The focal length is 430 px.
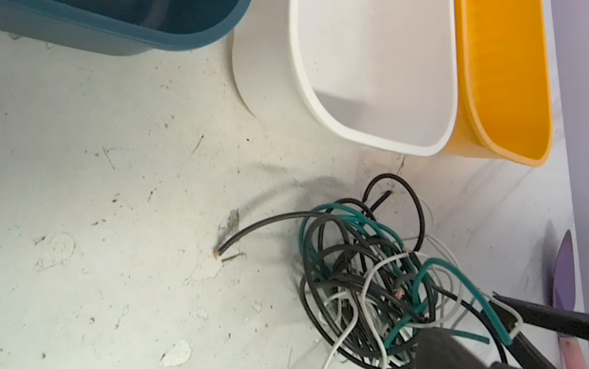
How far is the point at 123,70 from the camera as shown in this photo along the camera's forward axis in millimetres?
210

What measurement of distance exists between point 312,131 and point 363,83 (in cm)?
12.5

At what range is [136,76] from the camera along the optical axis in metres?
0.215

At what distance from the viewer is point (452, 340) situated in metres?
0.106

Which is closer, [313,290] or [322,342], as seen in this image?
[313,290]

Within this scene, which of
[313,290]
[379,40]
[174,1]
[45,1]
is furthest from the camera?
[379,40]

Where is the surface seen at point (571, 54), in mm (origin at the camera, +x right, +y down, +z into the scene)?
(418, -195, 756)

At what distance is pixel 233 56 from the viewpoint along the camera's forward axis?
252mm

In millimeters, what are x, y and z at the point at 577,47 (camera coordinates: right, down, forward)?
(424, -204, 751)

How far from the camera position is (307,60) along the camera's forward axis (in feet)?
1.017

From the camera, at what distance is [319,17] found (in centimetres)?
32.1

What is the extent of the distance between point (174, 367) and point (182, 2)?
17.8 centimetres

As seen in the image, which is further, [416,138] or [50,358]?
[416,138]

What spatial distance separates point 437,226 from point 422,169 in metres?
0.049

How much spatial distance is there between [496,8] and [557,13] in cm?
36.2

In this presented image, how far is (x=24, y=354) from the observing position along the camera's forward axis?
18.0cm

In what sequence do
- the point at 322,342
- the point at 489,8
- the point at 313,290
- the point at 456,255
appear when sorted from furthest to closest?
the point at 489,8
the point at 456,255
the point at 322,342
the point at 313,290

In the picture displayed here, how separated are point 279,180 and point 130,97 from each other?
11.4 centimetres

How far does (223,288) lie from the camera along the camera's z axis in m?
0.258

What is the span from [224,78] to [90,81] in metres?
0.085

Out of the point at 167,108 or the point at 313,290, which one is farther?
the point at 313,290

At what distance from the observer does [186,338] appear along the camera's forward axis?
0.239m

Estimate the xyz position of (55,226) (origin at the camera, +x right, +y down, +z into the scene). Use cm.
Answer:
(-10.9, 1.9, 18.7)
